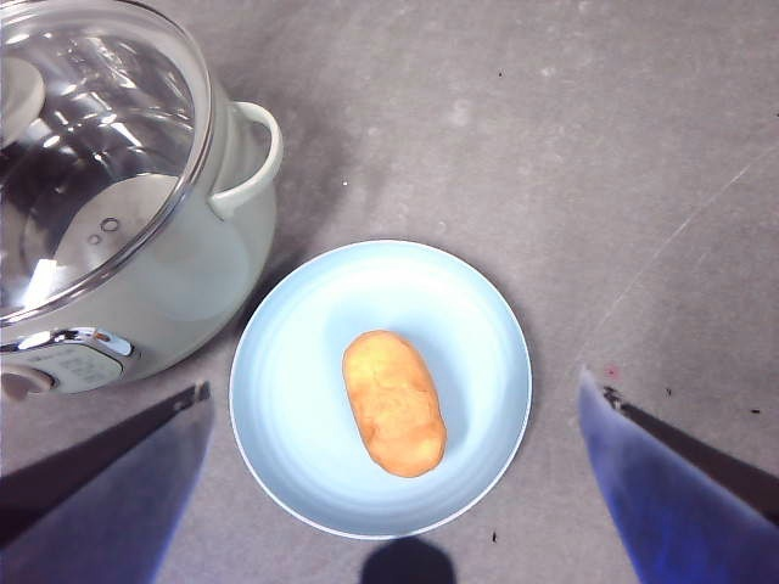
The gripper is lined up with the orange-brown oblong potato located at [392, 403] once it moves 0.3 centimeters left and 10.5 centimeters down.
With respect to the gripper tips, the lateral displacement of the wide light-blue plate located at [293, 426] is 7.1 centimeters left.
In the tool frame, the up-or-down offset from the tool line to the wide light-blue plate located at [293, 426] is 14.8 centimeters down.
